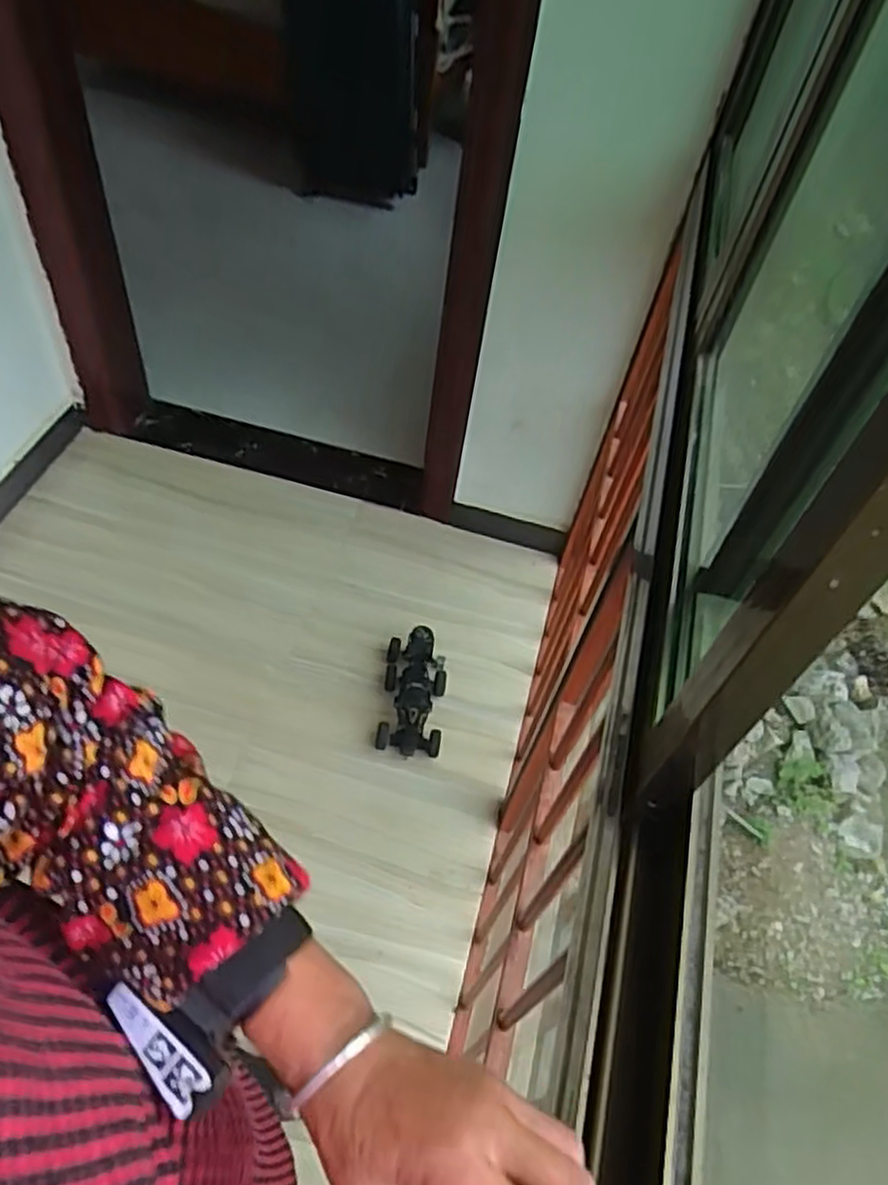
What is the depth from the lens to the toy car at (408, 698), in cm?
163.0
